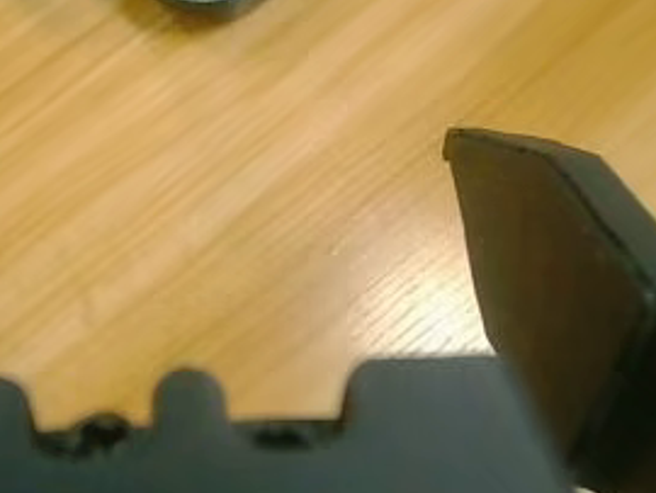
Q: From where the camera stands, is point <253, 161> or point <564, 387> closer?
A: point <564, 387>
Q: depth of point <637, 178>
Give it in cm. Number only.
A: 35
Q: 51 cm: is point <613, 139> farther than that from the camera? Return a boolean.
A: False
